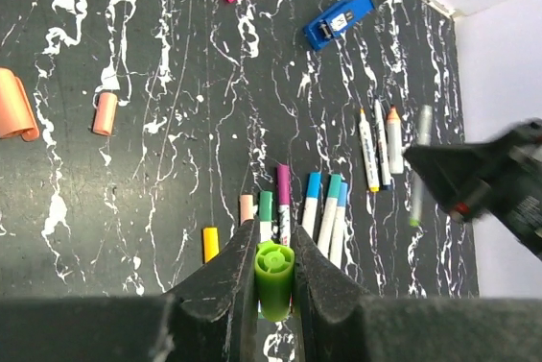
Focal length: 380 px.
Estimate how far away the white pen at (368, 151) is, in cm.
50.7
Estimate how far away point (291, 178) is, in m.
0.412
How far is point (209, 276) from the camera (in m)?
0.090
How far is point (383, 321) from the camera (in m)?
0.033
